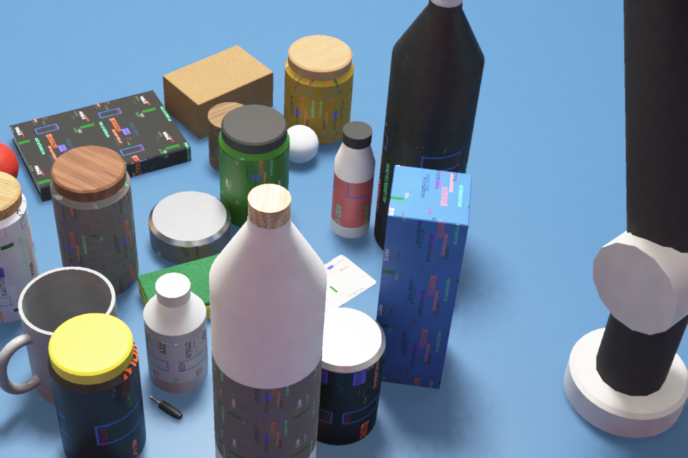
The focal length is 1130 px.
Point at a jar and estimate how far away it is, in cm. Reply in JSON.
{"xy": [319, 86], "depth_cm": 126.7}
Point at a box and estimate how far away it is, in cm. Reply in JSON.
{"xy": [421, 271], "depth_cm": 96.8}
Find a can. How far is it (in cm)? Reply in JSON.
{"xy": [350, 376], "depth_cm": 94.7}
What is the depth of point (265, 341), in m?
0.826
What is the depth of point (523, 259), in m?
1.208
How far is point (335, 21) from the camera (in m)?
1.528
